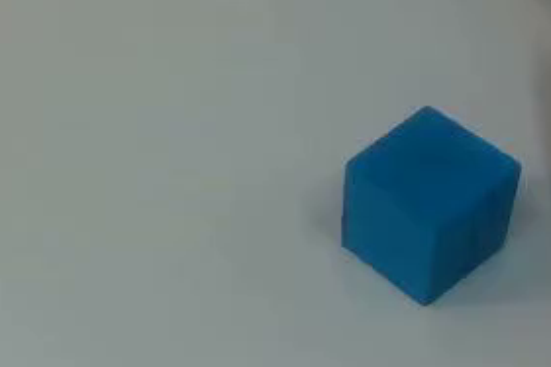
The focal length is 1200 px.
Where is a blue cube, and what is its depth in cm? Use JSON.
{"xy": [432, 189], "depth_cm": 47.0}
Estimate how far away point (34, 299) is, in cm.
51.5
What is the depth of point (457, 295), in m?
0.498
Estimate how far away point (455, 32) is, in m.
0.602
